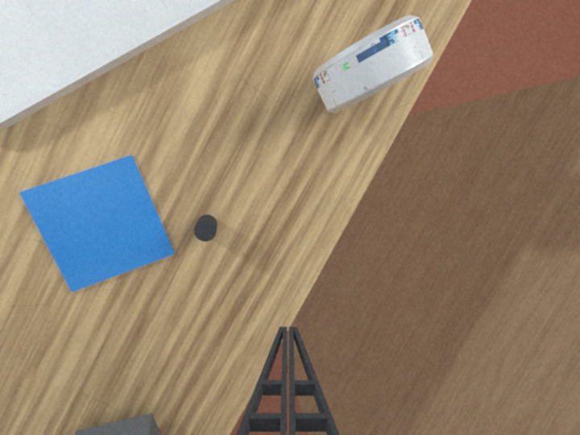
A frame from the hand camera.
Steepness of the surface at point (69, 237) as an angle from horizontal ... 0°
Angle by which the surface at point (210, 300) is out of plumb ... 90°
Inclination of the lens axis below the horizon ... 76°
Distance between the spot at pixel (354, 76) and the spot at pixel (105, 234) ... 0.234m
